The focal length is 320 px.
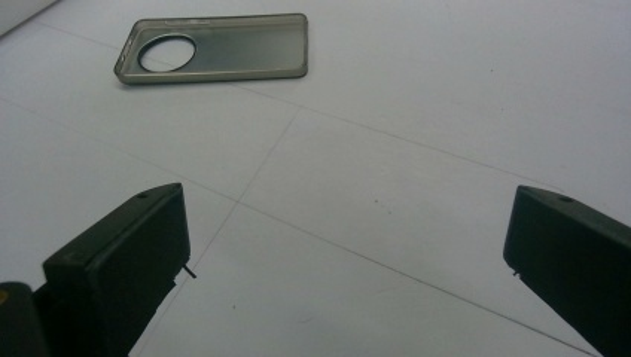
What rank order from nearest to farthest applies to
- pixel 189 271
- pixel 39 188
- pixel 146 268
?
pixel 146 268 → pixel 189 271 → pixel 39 188

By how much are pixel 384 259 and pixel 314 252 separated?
4.2cm

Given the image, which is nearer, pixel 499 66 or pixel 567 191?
pixel 567 191

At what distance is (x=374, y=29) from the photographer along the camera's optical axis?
0.997 ft

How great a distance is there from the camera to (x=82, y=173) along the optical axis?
0.776 ft

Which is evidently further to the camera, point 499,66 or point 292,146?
point 499,66

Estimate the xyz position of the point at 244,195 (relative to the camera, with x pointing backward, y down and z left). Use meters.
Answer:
(-0.219, 0.012, 0.047)

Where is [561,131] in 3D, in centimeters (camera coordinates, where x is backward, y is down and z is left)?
(-23.0, -3.3, -17.7)

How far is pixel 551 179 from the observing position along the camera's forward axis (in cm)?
21.0

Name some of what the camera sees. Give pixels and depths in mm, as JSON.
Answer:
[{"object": "case", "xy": [215, 48], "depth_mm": 301}]

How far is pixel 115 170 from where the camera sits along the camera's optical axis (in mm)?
236

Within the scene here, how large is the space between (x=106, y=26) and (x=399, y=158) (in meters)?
0.33

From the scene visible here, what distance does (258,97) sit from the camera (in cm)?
26.6

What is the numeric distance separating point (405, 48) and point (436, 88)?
5.5cm

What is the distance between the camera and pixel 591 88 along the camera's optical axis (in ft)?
0.81

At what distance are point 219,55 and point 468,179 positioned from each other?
0.769 ft

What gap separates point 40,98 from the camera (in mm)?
280

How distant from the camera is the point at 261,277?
0.19 m
